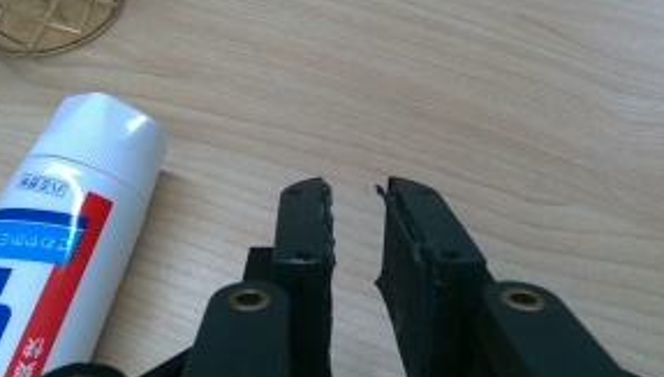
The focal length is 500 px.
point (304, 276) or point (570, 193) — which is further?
point (570, 193)

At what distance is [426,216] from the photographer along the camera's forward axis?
0.089 meters

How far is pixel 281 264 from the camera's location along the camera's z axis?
7.4 cm

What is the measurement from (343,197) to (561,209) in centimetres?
7.5

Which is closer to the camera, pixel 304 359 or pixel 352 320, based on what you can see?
pixel 304 359

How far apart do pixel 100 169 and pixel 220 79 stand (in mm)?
81

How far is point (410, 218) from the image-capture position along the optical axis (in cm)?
8.9

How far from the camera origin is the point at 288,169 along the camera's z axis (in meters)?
0.184

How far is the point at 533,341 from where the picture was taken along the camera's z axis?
0.206 ft

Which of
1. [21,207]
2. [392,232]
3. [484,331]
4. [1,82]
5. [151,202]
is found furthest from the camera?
[1,82]

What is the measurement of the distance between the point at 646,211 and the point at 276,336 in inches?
6.37

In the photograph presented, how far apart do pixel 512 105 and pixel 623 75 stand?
51 millimetres

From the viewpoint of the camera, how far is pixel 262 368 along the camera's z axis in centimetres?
5.6

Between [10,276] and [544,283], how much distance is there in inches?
6.06

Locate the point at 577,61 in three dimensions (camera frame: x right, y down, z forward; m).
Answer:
(0.103, -0.054, 0.216)

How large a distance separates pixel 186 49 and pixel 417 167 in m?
0.115

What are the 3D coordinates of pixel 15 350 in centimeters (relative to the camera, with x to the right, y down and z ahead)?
(-7.8, 4.0, 11.9)

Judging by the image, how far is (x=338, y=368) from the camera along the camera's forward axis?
0.481 ft

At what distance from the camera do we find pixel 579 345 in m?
0.063

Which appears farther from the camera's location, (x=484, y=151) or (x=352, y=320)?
(x=484, y=151)

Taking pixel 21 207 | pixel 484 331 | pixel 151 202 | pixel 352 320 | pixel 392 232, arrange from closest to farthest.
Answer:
pixel 484 331 → pixel 392 232 → pixel 21 207 → pixel 352 320 → pixel 151 202

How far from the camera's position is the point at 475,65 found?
8.41 inches

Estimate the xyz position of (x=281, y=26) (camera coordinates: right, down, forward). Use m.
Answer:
(-0.023, -0.074, 0.228)
